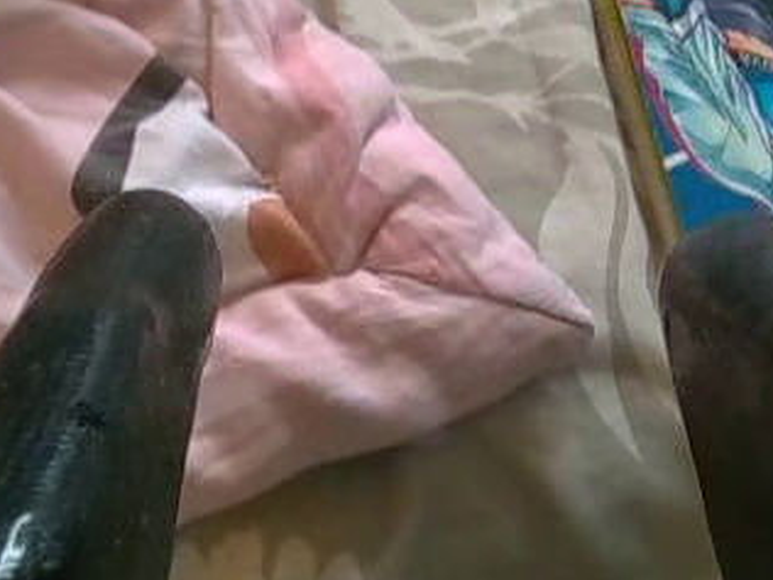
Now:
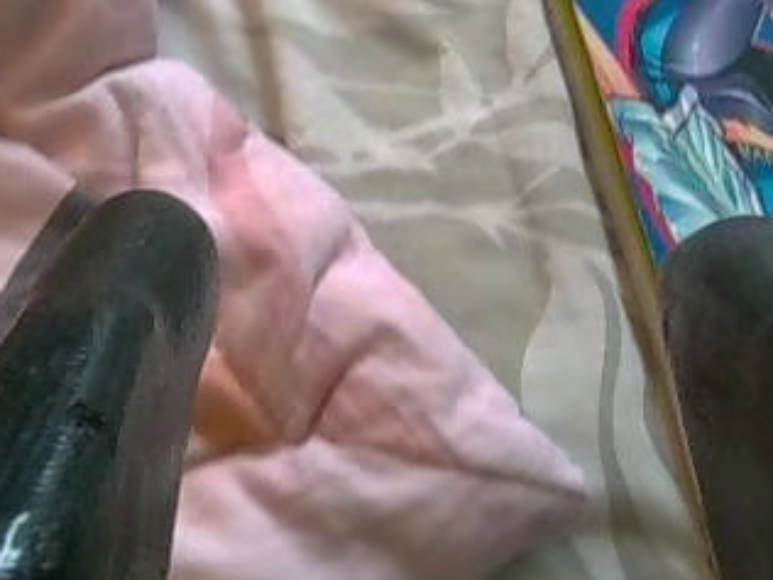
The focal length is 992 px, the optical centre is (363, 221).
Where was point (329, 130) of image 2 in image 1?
[375, 23]
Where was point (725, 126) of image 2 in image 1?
[728, 35]
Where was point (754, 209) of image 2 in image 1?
[752, 108]
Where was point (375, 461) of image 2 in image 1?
[413, 288]
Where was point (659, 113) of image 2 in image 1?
[668, 21]
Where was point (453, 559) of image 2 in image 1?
[477, 373]
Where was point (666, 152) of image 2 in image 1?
[673, 55]
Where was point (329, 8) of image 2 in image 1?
out of view
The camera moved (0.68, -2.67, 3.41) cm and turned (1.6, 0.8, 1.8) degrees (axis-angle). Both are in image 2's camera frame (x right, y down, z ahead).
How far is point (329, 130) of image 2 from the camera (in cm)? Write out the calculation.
Same point in image 1: (375, 23)
Lens distortion: small
With the camera's turn undone = (375, 23) rotated by (-1.6, -0.8, -1.8) degrees = (355, 52)
Parallax in y = 52 − 130 = -78 px
Pixels from centre = 52 − 221 = -169 px
Depth = (focal length × move down − pixels from centre × move ahead) / parallax = (992 × (-2.67) − (-169) × 3.41) / (-78) = (-2648.64 − (-576.29)) / (-78) = -2072.35 / (-78) = 26.6 cm
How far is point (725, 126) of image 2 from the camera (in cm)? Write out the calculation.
Same point in image 1: (728, 35)
Lens distortion: small
With the camera's turn undone = (728, 35) rotated by (-1.6, -0.8, -1.8) degrees = (705, 53)
Parallax in y = 53 − 126 = -73 px
Pixels from centre = 53 − 221 = -168 px
Depth = (focal length × move down − pixels from centre × move ahead) / parallax = (992 × (-2.67) − (-168) × 3.41) / (-73) = (-2648.64 − (-572.88)) / (-73) = -2075.76 / (-73) = 28.4 cm
